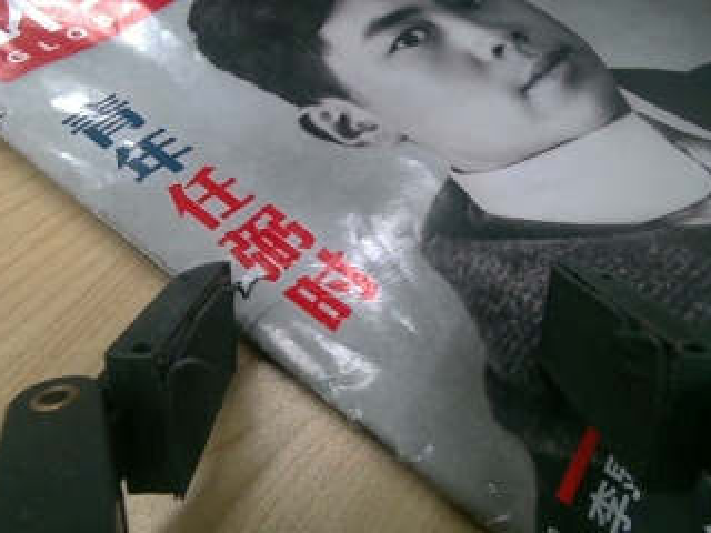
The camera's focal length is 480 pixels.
The range from the camera to the spot at pixel (132, 65) is 5.0 inches.
The distance between the camera and the spot at pixel (425, 456) comes out to 3.2 inches.
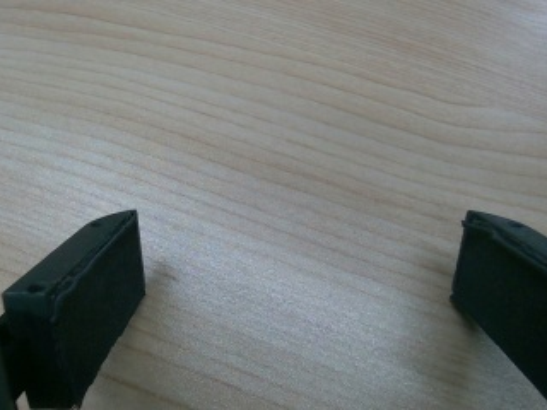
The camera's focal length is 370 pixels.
The range from the camera to the spot at pixel (448, 19) is 6.3 inches.
The distance between the camera and the spot at pixel (70, 70) comes out to 5.6 inches.
